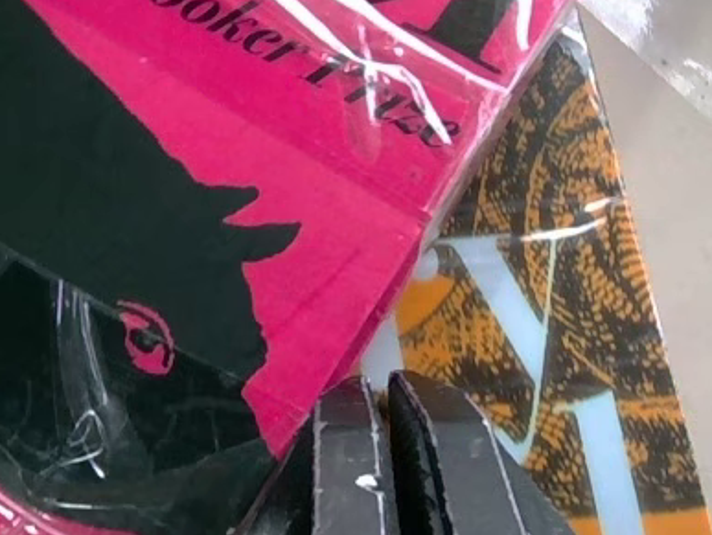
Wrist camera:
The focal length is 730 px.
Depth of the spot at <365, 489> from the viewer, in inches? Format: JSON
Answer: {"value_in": 2.8}
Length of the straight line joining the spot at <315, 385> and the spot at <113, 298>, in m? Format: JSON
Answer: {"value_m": 0.028}
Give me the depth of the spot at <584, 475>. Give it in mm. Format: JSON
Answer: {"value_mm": 112}
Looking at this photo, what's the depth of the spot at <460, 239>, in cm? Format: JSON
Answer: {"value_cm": 12.7}
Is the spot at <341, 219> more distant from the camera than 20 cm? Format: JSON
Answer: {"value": false}
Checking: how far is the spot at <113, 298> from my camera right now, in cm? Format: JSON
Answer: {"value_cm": 8.9}
